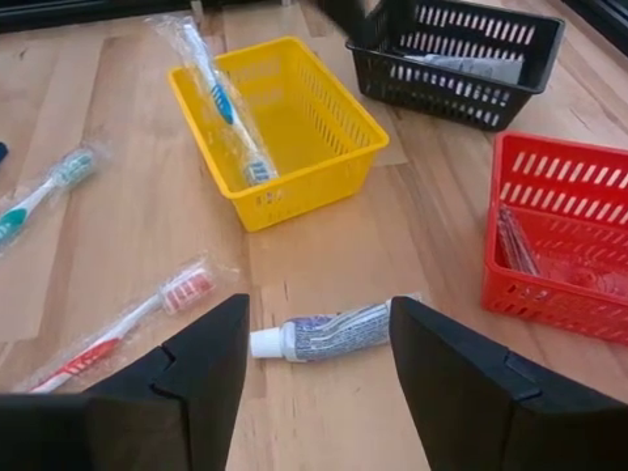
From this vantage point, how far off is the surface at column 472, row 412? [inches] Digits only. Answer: 2.8
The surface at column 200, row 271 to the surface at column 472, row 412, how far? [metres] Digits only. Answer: 0.237
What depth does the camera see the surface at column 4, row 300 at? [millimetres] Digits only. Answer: 272
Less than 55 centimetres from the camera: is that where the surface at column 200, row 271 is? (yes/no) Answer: yes
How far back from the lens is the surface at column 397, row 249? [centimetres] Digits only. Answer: 29.6
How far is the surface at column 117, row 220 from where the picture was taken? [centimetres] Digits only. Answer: 31.3
